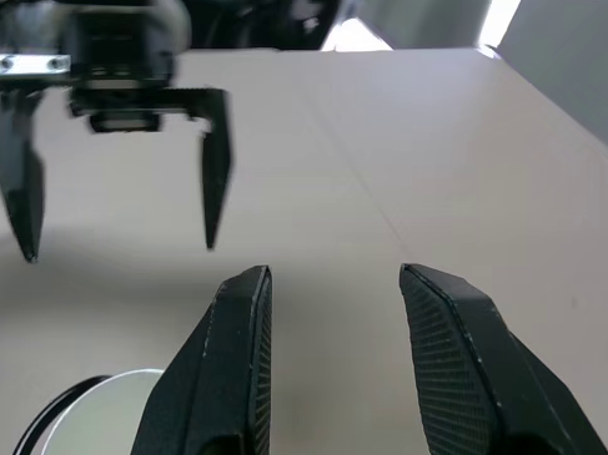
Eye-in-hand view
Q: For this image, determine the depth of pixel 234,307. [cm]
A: around 7.7 cm
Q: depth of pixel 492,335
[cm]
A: around 7.2 cm
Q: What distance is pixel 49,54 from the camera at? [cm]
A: around 21.1 cm
